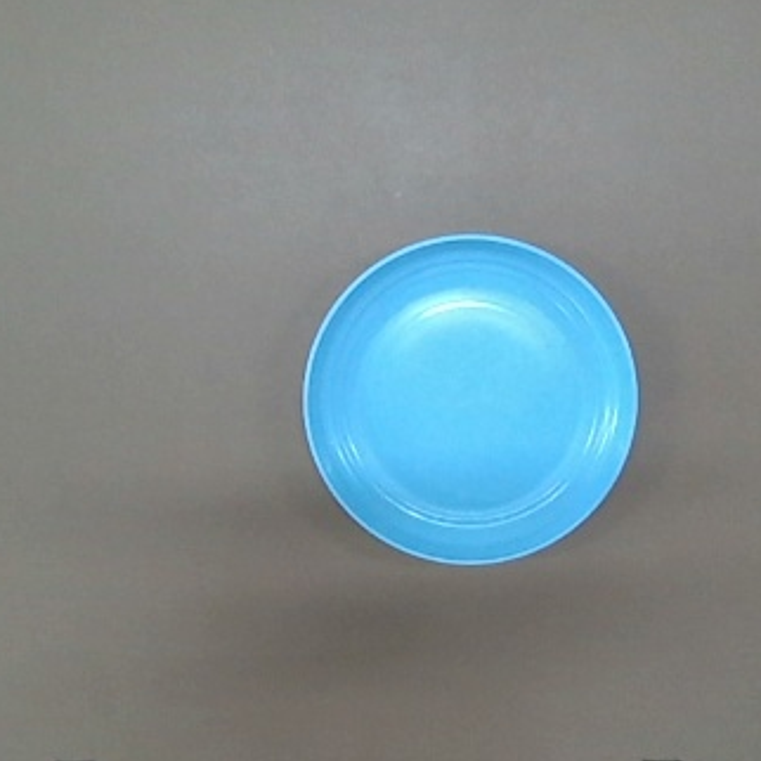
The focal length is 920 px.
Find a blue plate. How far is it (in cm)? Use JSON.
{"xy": [473, 379], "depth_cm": 56.1}
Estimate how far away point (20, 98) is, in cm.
53.8
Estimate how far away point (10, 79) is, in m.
0.54
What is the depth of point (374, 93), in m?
0.54
